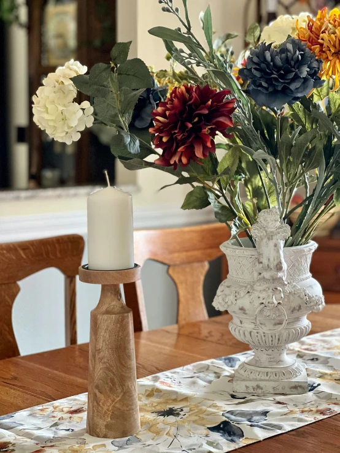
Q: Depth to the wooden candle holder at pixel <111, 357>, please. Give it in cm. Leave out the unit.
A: 179.1
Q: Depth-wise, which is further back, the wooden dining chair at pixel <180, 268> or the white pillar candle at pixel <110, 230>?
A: wooden dining chair
